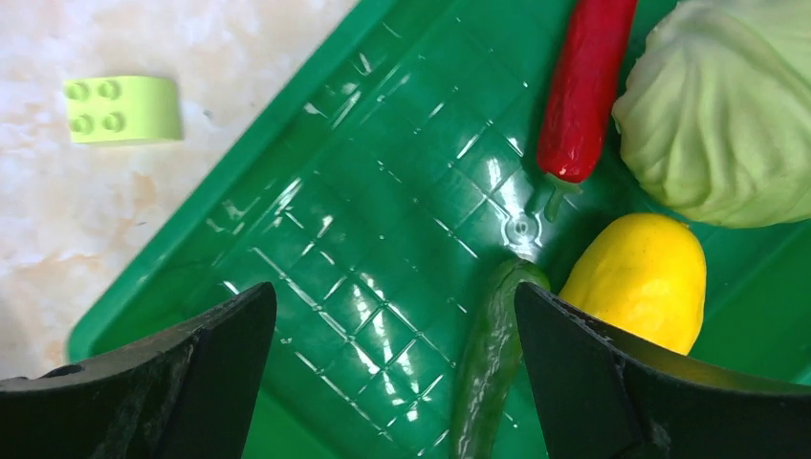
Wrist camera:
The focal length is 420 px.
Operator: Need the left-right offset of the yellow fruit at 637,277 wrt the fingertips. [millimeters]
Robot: Right by 103 mm
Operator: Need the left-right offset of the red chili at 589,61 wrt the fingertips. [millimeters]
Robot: Right by 90 mm
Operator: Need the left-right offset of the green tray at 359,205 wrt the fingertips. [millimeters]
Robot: Left by 21 mm
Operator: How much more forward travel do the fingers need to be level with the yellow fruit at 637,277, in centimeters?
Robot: 1.8 cm
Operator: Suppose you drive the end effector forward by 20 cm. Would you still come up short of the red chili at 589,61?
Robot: No
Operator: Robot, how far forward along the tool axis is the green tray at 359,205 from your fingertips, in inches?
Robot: 3.0 in
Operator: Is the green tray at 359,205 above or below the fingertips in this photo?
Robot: Above
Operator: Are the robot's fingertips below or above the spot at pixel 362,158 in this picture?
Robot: Below
